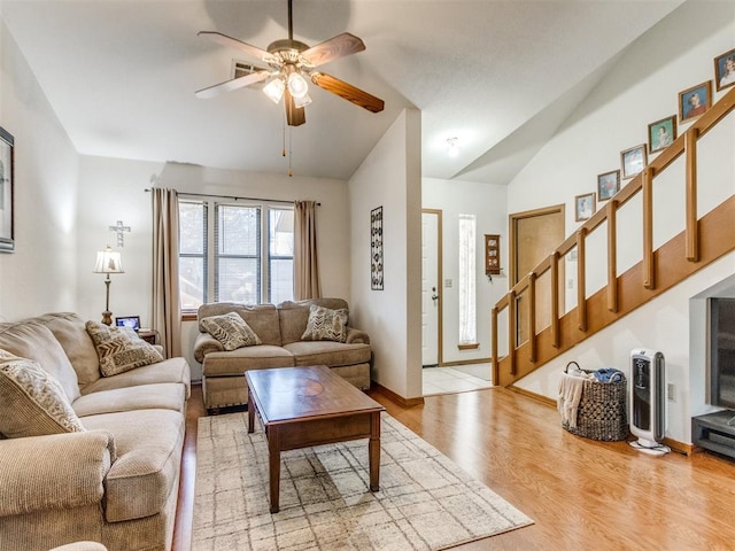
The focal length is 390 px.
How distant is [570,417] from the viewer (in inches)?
120

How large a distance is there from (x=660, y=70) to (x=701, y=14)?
481mm

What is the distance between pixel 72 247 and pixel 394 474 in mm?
3890

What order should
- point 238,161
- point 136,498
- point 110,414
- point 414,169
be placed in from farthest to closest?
point 238,161 → point 414,169 → point 110,414 → point 136,498

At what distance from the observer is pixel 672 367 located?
2770 millimetres

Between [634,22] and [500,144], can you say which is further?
[500,144]

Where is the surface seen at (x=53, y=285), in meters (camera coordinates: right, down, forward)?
(-2.68, 0.08, 3.31)

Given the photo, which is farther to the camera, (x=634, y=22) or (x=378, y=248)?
(x=378, y=248)

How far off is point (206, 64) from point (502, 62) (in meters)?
2.38

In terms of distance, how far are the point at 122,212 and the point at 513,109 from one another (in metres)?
4.34

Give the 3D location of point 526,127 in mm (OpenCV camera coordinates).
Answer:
(1949, -1809, 4758)

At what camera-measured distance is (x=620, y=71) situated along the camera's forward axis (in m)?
4.18

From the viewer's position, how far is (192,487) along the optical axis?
7.54ft

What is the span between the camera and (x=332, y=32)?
111 inches

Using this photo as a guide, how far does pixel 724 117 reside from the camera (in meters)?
2.71

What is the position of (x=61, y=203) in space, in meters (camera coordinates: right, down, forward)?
(-2.78, -0.65, 3.53)

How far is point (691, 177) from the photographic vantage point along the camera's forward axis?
8.85 ft

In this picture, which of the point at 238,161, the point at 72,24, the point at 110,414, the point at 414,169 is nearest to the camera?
the point at 110,414

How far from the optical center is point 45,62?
9.40 feet

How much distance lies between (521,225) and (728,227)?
3174 mm

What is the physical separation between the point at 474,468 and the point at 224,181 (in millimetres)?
4148

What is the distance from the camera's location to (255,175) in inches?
195
